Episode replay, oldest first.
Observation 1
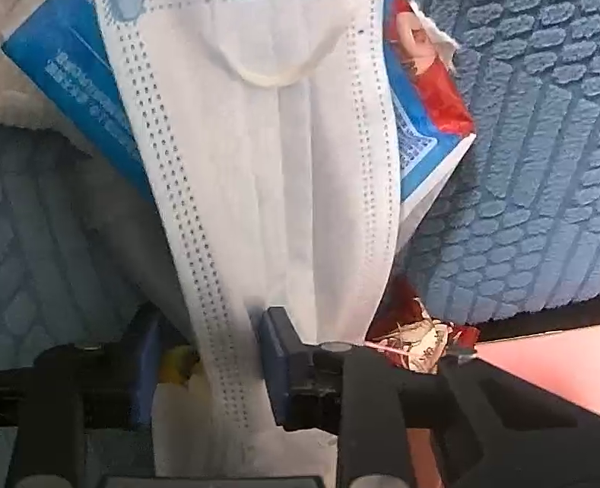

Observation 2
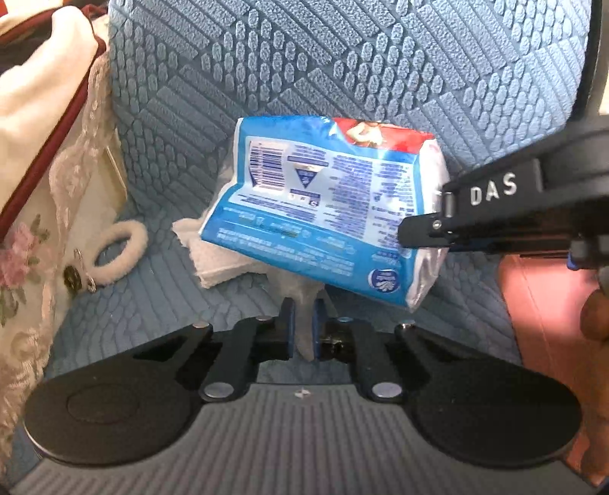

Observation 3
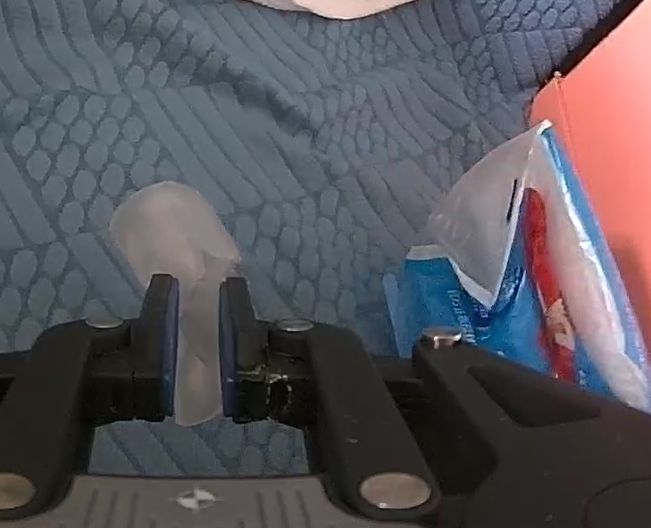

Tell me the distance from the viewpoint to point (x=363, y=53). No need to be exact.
14 inches
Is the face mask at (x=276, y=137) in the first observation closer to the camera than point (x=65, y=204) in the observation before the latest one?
Yes
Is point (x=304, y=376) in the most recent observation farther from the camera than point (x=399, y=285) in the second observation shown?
No
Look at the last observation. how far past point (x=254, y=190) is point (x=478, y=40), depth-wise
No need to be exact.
5 inches
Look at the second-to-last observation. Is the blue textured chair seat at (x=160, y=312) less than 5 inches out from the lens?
No
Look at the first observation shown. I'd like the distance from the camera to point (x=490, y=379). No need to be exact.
4 inches
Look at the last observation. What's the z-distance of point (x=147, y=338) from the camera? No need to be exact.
4 inches
